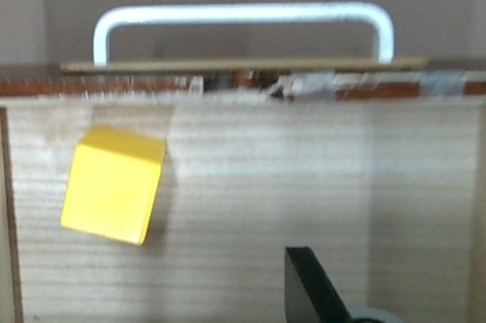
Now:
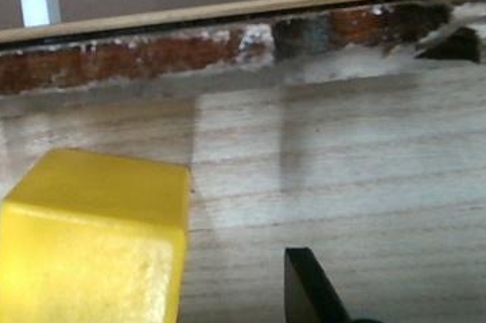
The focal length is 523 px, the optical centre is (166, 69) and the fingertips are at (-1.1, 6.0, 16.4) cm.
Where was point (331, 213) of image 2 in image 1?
[238, 173]
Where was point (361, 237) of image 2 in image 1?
[253, 187]
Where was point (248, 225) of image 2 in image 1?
[194, 175]
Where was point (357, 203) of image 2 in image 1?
[252, 169]
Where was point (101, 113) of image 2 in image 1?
[123, 108]
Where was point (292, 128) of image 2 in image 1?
[222, 125]
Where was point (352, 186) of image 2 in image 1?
[250, 159]
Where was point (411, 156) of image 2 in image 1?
[282, 146]
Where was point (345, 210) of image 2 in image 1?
[245, 172]
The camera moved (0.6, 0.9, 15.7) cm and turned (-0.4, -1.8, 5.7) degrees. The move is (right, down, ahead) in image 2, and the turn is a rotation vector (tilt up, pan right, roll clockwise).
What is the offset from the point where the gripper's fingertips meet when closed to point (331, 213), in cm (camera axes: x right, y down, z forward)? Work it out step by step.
Same point in image 1: (238, 173)
Lens distortion: small
Corrected for the turn = (238, 173) rotated by (0.4, 1.8, -5.7) degrees = (265, 161)
Shift in x = 265 − 331 = -66 px
Pixels from centre = 265 − 166 = 99 px
Depth = (focal length × move right − pixels from centre × move ahead) ÷ shift = (523 × 0.6 − 99 × 15.7) ÷ (-66) = (313.8 − 1554.3) ÷ (-66) = -1240.5 ÷ (-66) = 18.8 cm
Right of the camera = (x − centre x) × depth ÷ focal length = (331 − 166) × 18.8 ÷ 523 = 5.9 cm
Down from the camera = (y − centre y) × depth ÷ focal length = (213 − 69) × 18.8 ÷ 523 = 5.2 cm
From the fingertips = (right, down, depth) − fingertips = (5.9, 5.2, 18.8) − (-1.1, 6.0, 16.4) = (7.0, -0.8, 2.4) cm
Between the fingers? no
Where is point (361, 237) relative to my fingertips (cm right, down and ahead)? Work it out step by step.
Same point in image 1: (253, 187)
Lens distortion: small
Corrected for the turn = (253, 187) rotated by (0.4, 1.8, -5.7) degrees = (281, 174)
Shift in x = 281 − 361 = -80 px
Pixels from centre = 281 − 166 = 115 px
Depth = (focal length × move right − pixels from centre × move ahead) ÷ shift = (523 × 0.6 − 115 × 15.7) ÷ (-80) = (313.8 − 1805.5) ÷ (-80) = -1491.7 ÷ (-80) = 18.6 cm
Right of the camera = (x − centre x) × depth ÷ focal length = (361 − 166) × 18.6 ÷ 523 = 6.9 cm
Down from the camera = (y − centre y) × depth ÷ focal length = (237 − 69) × 18.6 ÷ 523 = 6.0 cm
From the fingertips = (right, down, depth) − fingertips = (6.9, 6.0, 18.6) − (-1.1, 6.0, 16.4) = (8.0, 0.0, 2.2) cm
Between the fingers? no
